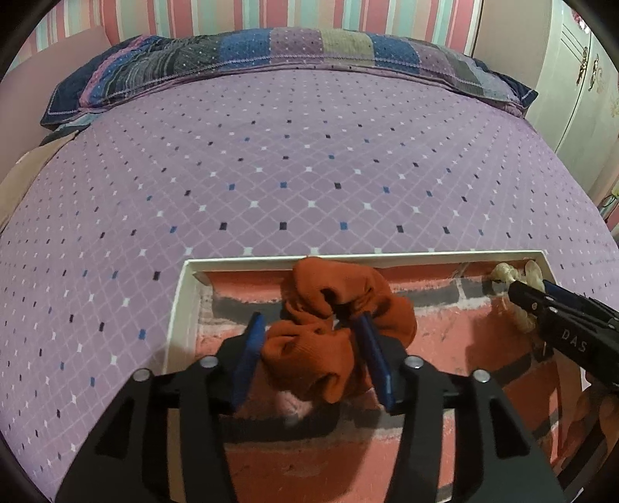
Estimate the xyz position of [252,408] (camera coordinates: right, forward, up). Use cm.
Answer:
(-3.5, 11.9, -9.3)

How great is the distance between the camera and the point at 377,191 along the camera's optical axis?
22.9 centimetres

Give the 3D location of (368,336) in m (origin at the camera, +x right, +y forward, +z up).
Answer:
(0.025, 0.094, -0.035)

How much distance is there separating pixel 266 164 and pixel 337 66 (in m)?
0.564

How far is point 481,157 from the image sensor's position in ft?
1.004

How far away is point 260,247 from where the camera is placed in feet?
0.614

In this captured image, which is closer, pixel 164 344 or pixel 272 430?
pixel 272 430

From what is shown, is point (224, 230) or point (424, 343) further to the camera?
point (224, 230)

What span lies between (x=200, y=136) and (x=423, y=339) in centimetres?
36.6

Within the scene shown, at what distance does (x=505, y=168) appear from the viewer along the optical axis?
30.1 centimetres

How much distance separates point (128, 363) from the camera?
4.89 inches

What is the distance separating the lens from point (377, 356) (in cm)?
8.1

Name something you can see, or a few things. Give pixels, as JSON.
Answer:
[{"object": "orange scrunchie", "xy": [329, 329]}]

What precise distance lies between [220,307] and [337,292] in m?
0.084

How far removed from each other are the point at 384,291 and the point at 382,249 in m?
0.067

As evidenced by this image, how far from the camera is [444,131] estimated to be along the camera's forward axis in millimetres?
346

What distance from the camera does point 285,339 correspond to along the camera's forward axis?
0.340ft

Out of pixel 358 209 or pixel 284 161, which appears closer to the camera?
pixel 358 209
